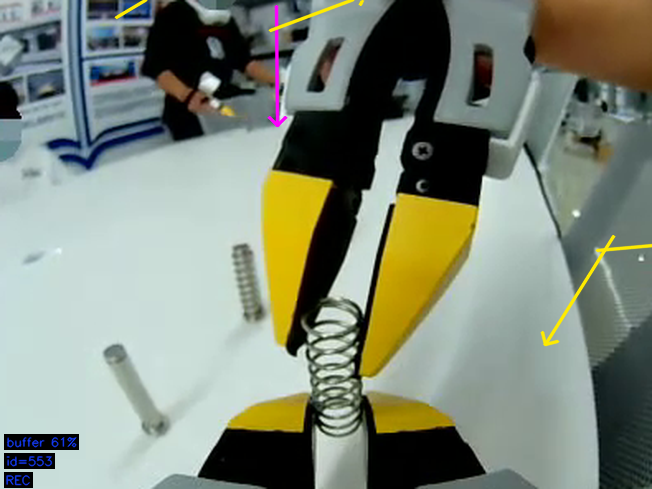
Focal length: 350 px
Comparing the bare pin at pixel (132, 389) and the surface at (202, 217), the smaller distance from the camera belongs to the bare pin at pixel (132, 389).
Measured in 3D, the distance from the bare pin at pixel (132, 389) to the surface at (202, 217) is 34.1 centimetres.
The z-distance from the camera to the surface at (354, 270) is 31.3 centimetres.
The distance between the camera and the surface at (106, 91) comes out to 184.5 centimetres.
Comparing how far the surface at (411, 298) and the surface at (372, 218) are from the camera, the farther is the surface at (372, 218).
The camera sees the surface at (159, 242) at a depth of 38.9 centimetres.
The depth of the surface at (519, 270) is 29.1 centimetres.
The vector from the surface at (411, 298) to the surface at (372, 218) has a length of 34.3 centimetres.
